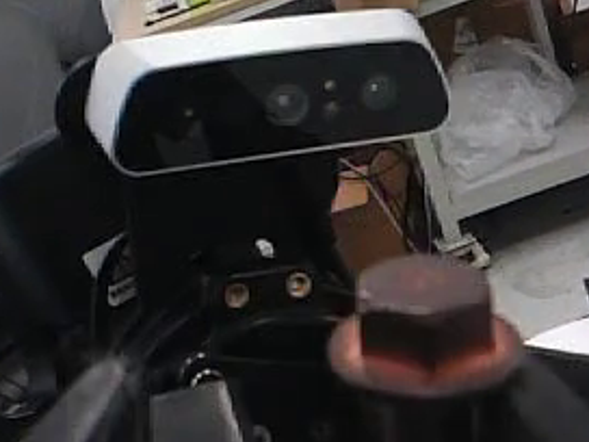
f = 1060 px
How far is the bolt at <423, 352> from me, looking through this camera, in m? Digits only. -> 0.11
Pixel <546, 68> is how far from the camera, in m? Digits only. -> 2.51
Ranking pixel <403, 70> and pixel <449, 11> by distance from the camera, which comes out farther? -> pixel <449, 11>
Which has more distance from the camera: pixel <455, 367> or pixel <503, 224>? -> pixel <503, 224>
what is distance of pixel <533, 254> to the camera
Give it in m. Digits only. -> 2.40
